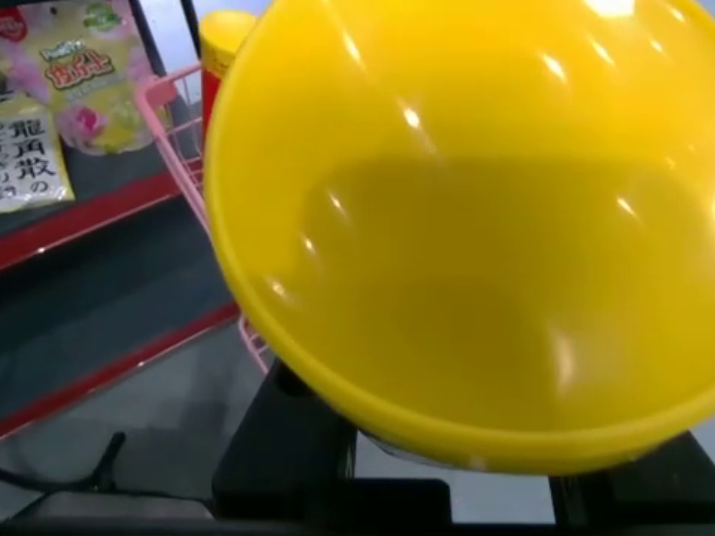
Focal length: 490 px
Q1. please estimate depth for the spot at (127, 276)
Use meters. A rough figure will do. Just the number.
A1. 1.08

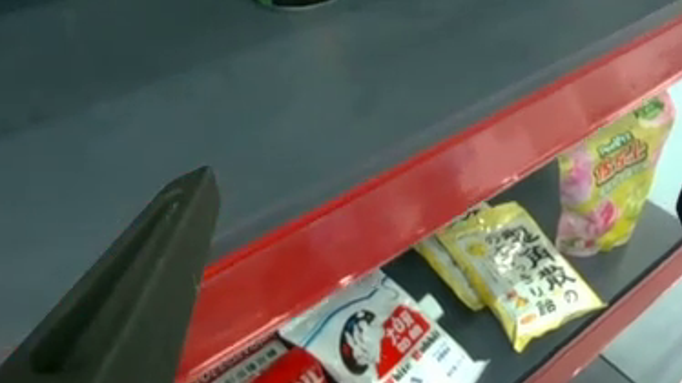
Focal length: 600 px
Q2. please estimate depth for the spot at (630, 57)
Use meters. A rough figure will do. Just the number.
A2. 0.35

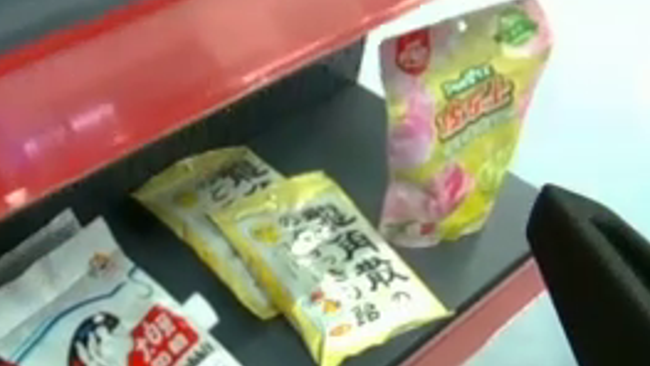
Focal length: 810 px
Q3. please estimate depth for the spot at (636, 137)
Use meters. A rough figure will do. Just the number.
A3. 1.81

